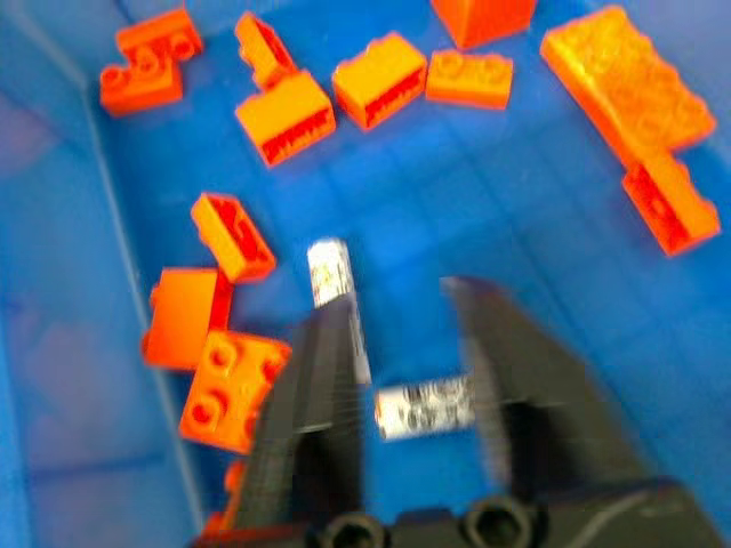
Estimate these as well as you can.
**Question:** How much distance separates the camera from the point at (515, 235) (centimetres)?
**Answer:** Somewhere near 16.0cm.

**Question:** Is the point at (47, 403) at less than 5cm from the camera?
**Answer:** Nope.

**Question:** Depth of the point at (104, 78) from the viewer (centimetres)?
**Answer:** That's 18.5cm.

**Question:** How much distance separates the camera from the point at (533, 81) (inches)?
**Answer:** The point at (533, 81) sits about 7.1in away.

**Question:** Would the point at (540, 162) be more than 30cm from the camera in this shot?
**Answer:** Nope.

